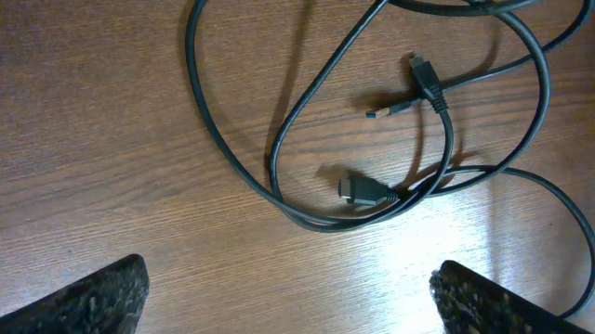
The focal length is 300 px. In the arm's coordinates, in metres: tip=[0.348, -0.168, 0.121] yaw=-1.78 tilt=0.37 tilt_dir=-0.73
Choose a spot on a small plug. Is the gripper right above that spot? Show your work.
Small plug: at (363, 190)
Going straight down, the gripper lands at: (263, 191)
Error right in the picture ≈ 0.072 m
Error up in the picture ≈ 0.000 m
Picture right, in the arm's axes = (cos(yaw), sin(yaw)) = (cos(-1.78), sin(-1.78)) = (-0.208, -0.978)
Picture up, in the arm's axes = (-sin(yaw), cos(yaw)) = (0.978, -0.208)
Move = error right × picture right + error up × picture up = 0.072 × (-0.208, -0.978) + 0.000 × (0.978, -0.208) = (-0.015, -0.070) m
Goal = tip + move = (0.348, -0.168) + (-0.015, -0.070) = (0.333, -0.238) m
Length of the move = √((-0.015)² + (-0.070)²) = 0.072 m
Lined up (within 0.02 m)? 0.072 ≥ 0.02, so no
